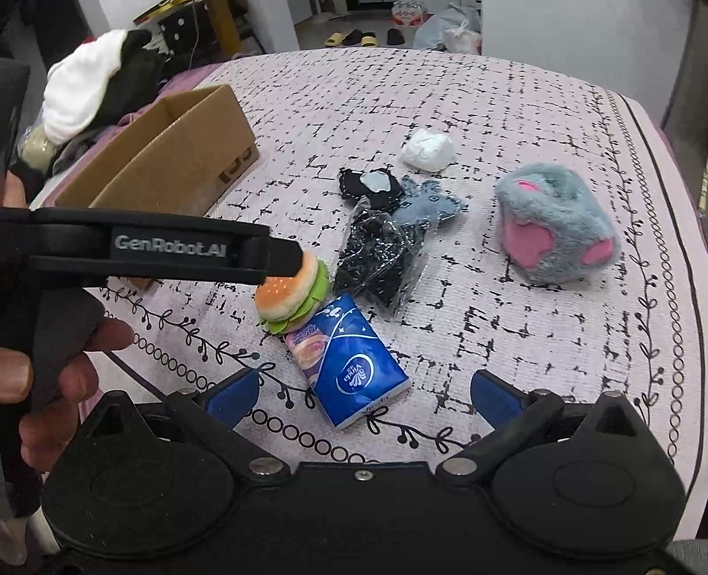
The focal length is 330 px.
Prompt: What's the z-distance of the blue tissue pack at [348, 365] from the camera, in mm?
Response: 187 mm

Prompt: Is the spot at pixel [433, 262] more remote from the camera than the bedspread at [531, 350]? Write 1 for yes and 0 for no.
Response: 1

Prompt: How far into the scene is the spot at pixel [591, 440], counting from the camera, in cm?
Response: 5.5 cm

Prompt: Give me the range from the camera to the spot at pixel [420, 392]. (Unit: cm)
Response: 19.4 cm

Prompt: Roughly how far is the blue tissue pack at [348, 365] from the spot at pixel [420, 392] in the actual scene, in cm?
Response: 4.8 cm

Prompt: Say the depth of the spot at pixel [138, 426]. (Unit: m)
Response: 0.060 m

